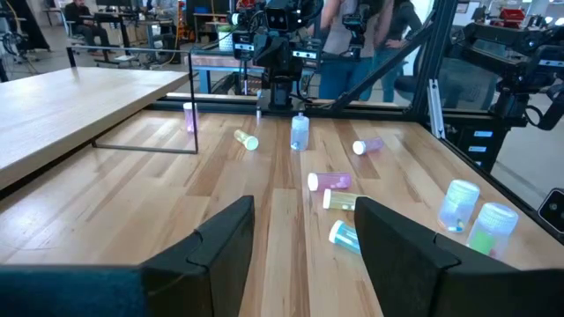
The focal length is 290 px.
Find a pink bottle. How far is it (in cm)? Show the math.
Position in the image: (322, 180)
Edges: (307, 181), (351, 181)
Apparent size = 351 - 307 = 44 px
Actual size ~ 6.7 cm
Distance = focal length * actual size / apparent size = 290 * 6.7 / 44 = 44.2 cm
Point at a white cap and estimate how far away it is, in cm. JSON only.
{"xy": [339, 223], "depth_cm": 32.5}
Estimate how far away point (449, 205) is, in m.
0.35
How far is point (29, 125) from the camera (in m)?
0.23
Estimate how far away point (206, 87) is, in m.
1.75
